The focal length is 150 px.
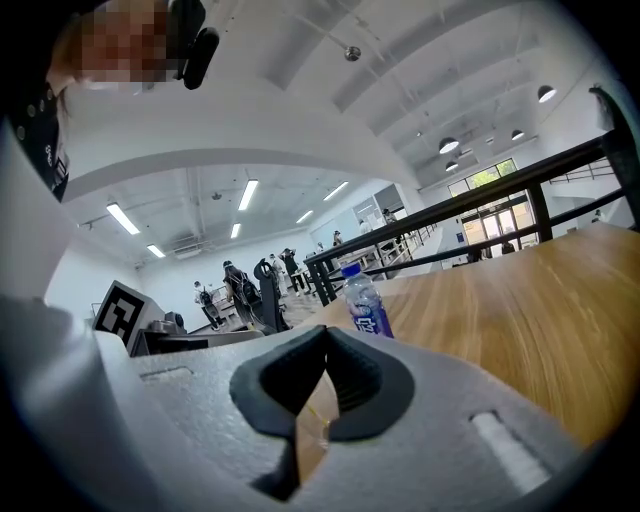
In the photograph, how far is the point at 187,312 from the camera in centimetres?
386.4

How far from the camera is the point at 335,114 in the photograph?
2.534 metres

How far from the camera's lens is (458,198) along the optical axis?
0.500m

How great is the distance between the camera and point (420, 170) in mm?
5230

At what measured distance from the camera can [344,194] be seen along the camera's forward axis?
5566 millimetres

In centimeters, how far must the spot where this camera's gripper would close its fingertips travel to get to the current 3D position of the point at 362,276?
19.0

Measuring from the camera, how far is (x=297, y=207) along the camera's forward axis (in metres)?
5.674

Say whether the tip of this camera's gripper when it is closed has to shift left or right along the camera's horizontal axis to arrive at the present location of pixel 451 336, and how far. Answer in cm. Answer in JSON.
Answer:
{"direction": "right", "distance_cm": 26.8}

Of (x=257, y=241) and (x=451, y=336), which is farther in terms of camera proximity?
(x=257, y=241)

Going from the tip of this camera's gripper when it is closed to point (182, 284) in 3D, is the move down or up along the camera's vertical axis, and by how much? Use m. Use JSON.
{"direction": "down", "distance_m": 1.025}

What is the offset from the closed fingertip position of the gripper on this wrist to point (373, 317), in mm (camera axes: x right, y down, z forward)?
(100, 66, 151)

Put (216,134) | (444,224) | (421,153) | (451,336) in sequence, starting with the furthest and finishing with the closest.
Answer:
(444,224) > (421,153) > (216,134) > (451,336)

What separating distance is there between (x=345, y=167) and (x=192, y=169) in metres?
3.042

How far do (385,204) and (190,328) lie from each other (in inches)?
313.88

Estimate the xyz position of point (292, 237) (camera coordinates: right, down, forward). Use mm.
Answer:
(-1233, -611, 6071)

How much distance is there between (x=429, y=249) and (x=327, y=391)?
4.572m

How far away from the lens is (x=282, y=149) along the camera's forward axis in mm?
1470

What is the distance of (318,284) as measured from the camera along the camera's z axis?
1425mm

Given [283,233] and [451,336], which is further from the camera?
[283,233]

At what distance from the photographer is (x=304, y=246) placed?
6012 mm

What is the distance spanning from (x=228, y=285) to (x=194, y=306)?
3.637 meters

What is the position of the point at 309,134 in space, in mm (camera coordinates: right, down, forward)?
(-189, -1677, 1829)

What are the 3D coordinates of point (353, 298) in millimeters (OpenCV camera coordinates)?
(56, 84, 268)

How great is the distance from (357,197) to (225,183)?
4.304 m

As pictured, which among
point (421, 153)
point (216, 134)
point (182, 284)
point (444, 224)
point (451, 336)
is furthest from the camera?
point (444, 224)

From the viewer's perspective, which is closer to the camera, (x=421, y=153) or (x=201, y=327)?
(x=201, y=327)

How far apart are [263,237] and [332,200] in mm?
3064
